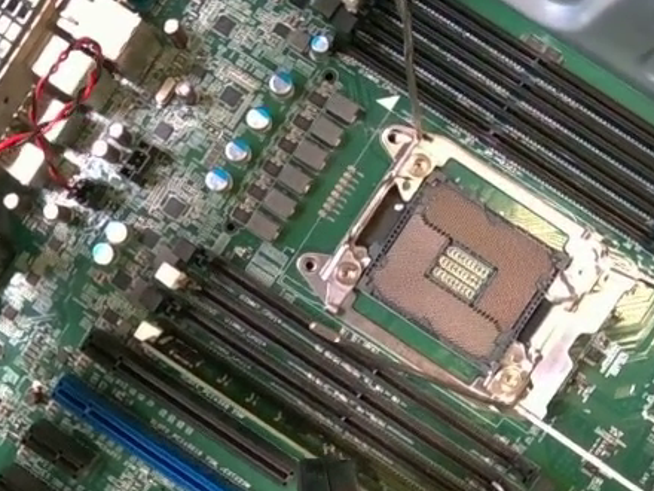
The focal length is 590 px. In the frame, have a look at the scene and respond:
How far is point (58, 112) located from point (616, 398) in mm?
224

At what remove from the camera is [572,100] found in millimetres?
221

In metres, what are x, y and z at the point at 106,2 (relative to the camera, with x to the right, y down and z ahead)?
(-0.072, -0.079, 0.186)

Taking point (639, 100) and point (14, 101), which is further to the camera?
point (639, 100)

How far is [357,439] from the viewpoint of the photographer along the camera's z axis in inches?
8.52

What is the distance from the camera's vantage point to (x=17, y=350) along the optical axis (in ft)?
0.699

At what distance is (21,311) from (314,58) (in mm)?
146

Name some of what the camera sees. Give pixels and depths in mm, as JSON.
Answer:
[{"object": "open CPU socket", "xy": [460, 264], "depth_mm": 220}, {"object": "ram", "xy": [277, 417], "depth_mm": 208}]

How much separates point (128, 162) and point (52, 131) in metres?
0.028

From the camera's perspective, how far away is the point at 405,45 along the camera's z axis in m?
0.202

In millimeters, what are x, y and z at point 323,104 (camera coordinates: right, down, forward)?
(-2, -52, 217)

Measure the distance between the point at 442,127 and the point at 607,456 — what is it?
0.135 meters

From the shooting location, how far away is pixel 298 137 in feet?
0.712

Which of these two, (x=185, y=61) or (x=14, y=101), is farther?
(x=185, y=61)

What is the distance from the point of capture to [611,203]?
0.715 ft

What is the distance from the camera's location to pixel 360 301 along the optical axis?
217 millimetres

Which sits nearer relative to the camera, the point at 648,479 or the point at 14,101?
the point at 14,101

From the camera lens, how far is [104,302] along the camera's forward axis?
0.704 ft
